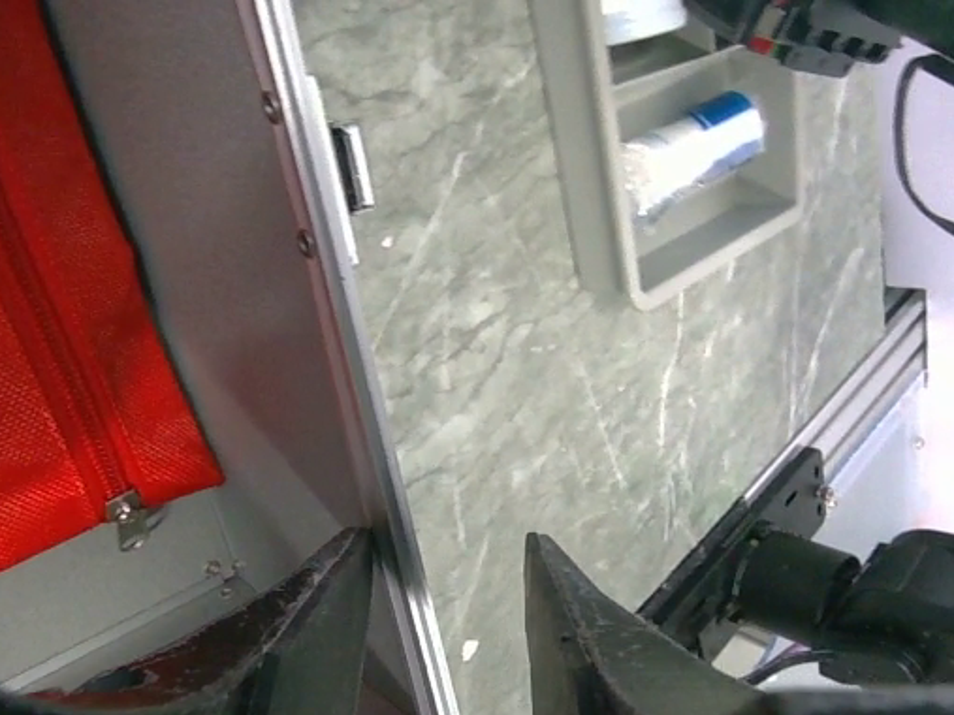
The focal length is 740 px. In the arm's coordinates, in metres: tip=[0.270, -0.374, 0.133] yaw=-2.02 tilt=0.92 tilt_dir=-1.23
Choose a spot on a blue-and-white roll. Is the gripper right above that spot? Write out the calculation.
Blue-and-white roll: pixel (678, 158)
Spot straight below the gripper: (231, 442)
Gap right in the picture ≈ 0.192 m
Gap up in the picture ≈ 0.097 m
Picture right, in the arm's axes = (cos(yaw), sin(yaw)) = (cos(-2.02), sin(-2.02)) = (-0.434, -0.901)
Picture up, in the arm's axes = (-sin(yaw), cos(yaw)) = (0.901, -0.434)
Move = gap right × picture right + gap up × picture up = 0.192 × (-0.434, -0.901) + 0.097 × (0.901, -0.434) = (0.004, -0.215) m
Target = tip + move = (0.270, -0.374) + (0.004, -0.215) = (0.274, -0.589) m
Distance to move = √(0.004² + (-0.215)²) = 0.215 m
Lined up (within 0.02 m)? 0.215 ≥ 0.02, so no
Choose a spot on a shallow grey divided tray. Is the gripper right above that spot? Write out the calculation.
Shallow grey divided tray: pixel (612, 95)
Spot straight below the gripper: (231, 442)
Gap right in the picture ≈ 0.152 m
Gap up in the picture ≈ 0.118 m
Picture right, in the arm's axes = (cos(yaw), sin(yaw)) = (cos(-2.02), sin(-2.02)) = (-0.434, -0.901)
Picture up, in the arm's axes = (-sin(yaw), cos(yaw)) = (0.901, -0.434)
Move = gap right × picture right + gap up × picture up = 0.152 × (-0.434, -0.901) + 0.118 × (0.901, -0.434) = (0.040, -0.188) m
Target = tip + move = (0.270, -0.374) + (0.040, -0.188) = (0.310, -0.562) m
Distance to move = √(0.040² + (-0.188)²) = 0.192 m
Lined up (within 0.02 m)? 0.192 ≥ 0.02, so no
